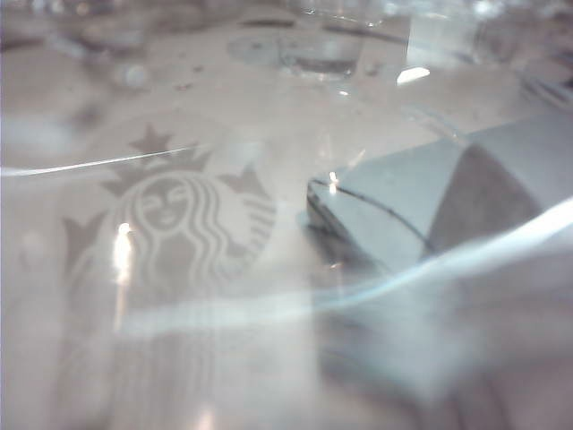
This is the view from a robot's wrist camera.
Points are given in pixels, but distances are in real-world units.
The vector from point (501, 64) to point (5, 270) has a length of 398 mm.
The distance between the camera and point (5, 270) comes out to 168 mm.
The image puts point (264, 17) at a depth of 429 mm.
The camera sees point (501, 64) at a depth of 368 mm.
